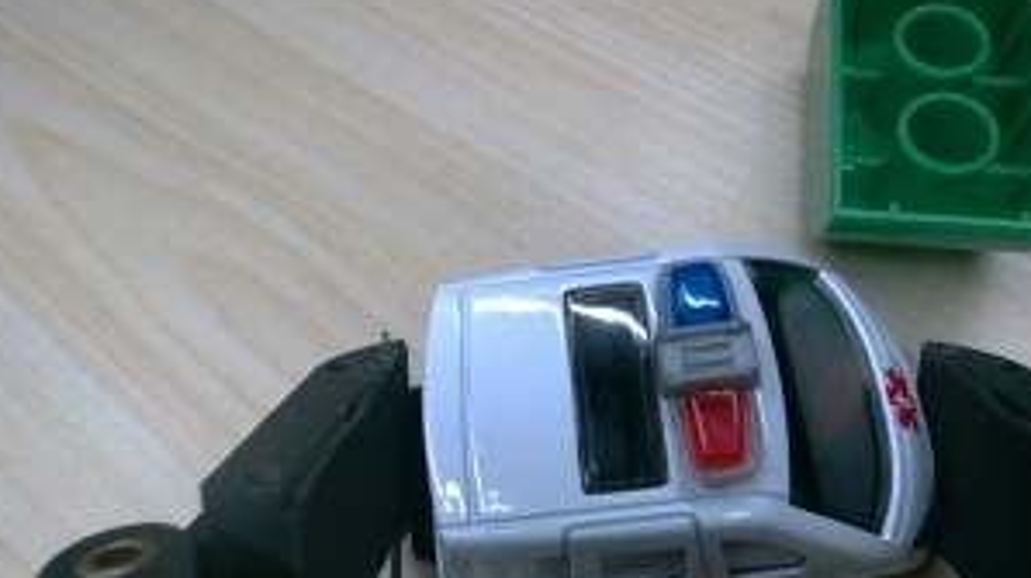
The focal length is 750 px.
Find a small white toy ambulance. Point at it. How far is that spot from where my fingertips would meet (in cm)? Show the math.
Where the fingertips would meet: pixel (656, 382), depth ≈ 11.2 cm
Small white toy ambulance: pixel (717, 399), depth ≈ 7.1 cm
Forward = object depth − fingertip depth = 7.1 − 11.2 = -4.1 cm
Right of the fingertips ≈ 0.3 cm
Down from the fingertips ≈ -0.1 cm
Straight-line distance = √(forward² + right² + down²) = √((-4.1)² + 0.3² + (-0.1)²) = 4.1 cm
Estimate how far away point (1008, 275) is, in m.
0.117
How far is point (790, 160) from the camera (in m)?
0.128
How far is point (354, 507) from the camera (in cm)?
7.3
